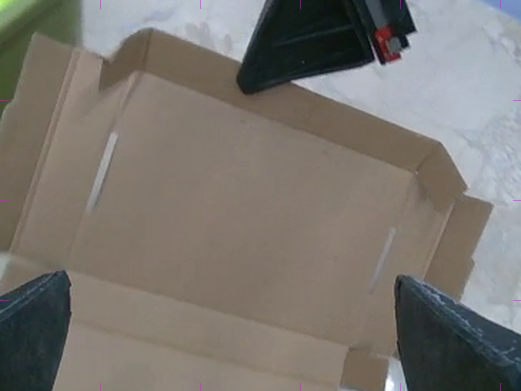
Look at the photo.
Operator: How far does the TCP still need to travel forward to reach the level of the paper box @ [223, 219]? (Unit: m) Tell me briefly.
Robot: About 0.141 metres, forward only.
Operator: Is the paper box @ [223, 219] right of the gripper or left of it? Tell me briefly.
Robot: Left, that's it.
